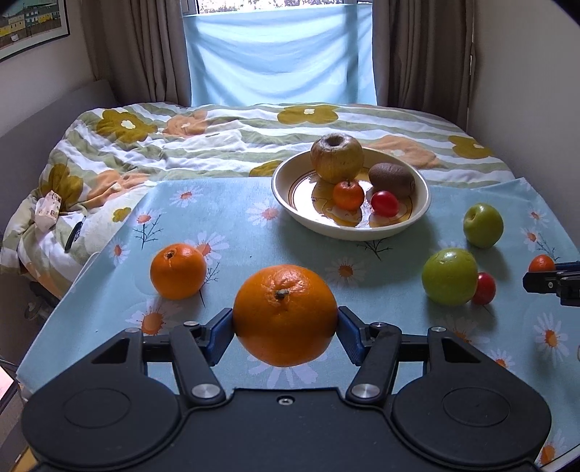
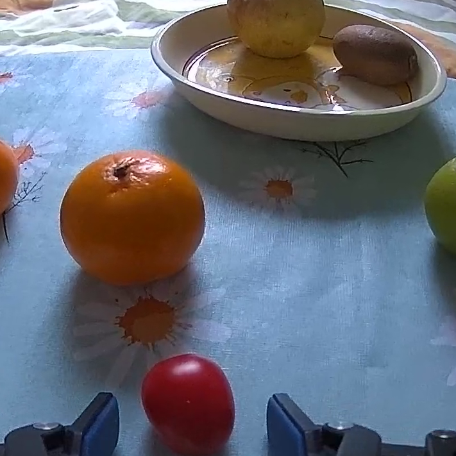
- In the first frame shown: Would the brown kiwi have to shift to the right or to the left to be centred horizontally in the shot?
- Left
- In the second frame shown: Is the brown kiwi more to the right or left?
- Right
